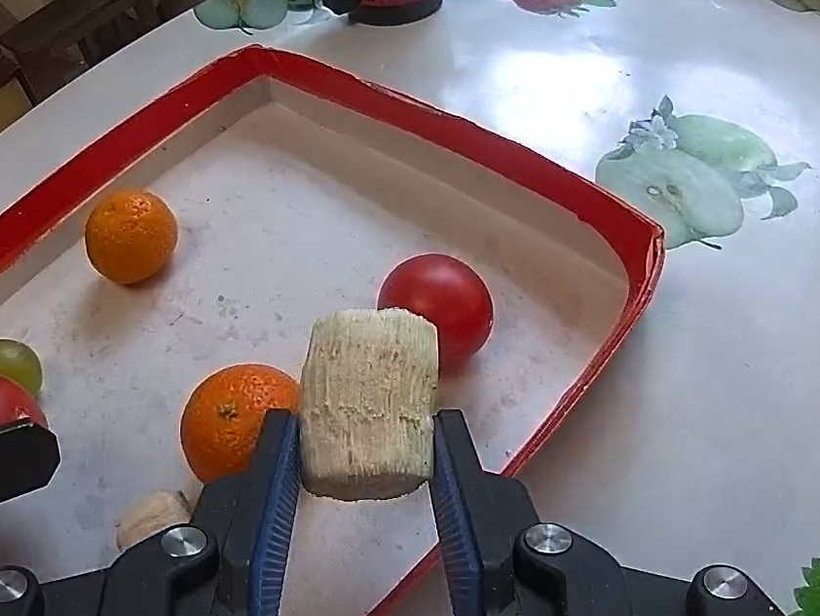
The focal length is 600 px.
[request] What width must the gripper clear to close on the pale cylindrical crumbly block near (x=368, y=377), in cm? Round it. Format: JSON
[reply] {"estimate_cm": 3}
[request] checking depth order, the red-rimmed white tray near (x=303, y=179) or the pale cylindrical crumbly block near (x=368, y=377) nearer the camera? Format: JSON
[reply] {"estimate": "pale cylindrical crumbly block"}
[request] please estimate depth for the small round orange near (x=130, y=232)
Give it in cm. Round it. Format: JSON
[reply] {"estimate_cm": 20}
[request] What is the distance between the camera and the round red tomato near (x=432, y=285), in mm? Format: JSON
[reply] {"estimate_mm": 161}
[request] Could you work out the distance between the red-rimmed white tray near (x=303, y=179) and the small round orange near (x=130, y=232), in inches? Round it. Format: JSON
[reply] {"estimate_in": 3}
